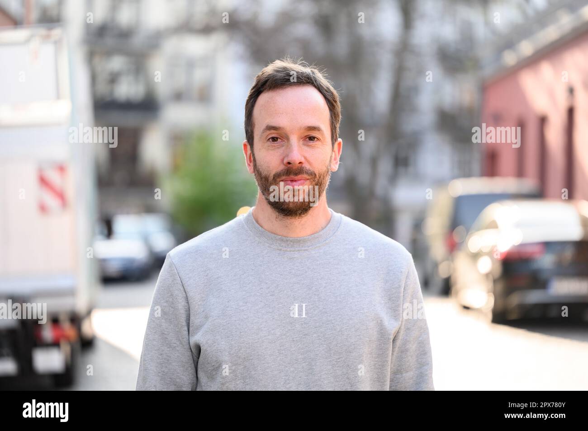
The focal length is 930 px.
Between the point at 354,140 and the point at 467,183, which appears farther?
the point at 354,140

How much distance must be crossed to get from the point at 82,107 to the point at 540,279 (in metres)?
6.23

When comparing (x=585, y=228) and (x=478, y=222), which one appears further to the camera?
(x=478, y=222)

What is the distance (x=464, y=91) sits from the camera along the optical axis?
1874 inches

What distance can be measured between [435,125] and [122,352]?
1046 inches

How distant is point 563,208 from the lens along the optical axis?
1237 centimetres

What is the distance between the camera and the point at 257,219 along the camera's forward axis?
2.69 meters

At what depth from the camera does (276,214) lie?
2.62 metres

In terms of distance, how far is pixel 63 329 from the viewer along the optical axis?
8.36 metres

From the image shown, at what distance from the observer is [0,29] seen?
847 centimetres

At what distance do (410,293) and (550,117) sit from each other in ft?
69.1

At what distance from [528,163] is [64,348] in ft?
62.1

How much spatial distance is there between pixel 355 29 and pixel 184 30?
538 cm

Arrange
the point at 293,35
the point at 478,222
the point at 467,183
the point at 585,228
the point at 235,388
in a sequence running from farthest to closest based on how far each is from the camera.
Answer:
1. the point at 293,35
2. the point at 467,183
3. the point at 478,222
4. the point at 585,228
5. the point at 235,388

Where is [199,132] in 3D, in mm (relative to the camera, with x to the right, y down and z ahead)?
(-5195, -4572, 51156)

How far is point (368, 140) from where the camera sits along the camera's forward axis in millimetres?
34156

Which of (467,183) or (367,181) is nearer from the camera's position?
(467,183)

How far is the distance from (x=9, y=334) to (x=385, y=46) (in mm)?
23468

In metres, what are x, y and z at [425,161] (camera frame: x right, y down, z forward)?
(8.12, -3.31, 57.41)

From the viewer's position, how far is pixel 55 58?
27.5ft

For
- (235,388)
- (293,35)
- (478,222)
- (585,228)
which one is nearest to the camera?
(235,388)

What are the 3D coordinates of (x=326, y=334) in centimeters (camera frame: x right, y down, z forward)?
(9, 32, 250)

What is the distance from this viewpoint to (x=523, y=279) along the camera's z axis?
11.3 metres
